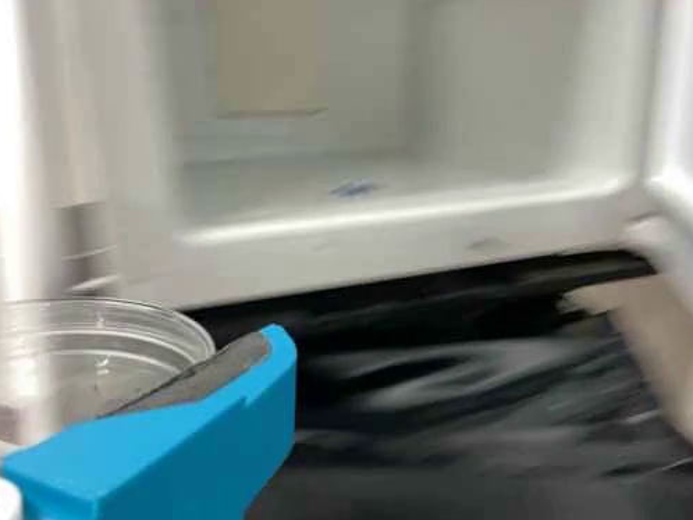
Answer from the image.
Estimate the distance from the camera to the spot at x=536, y=348. Give it in cm. Round it. Spell it out. Thirty-seven centimetres
Let me know how far beyond the spot at x=336, y=262 the spot at x=496, y=100 sits along the viewing direction. Give it in cm. Round it. Spell it out. Fifteen centimetres
Find which of the spot at x=522, y=249 and the spot at x=265, y=285 lies farther from the camera. The spot at x=522, y=249
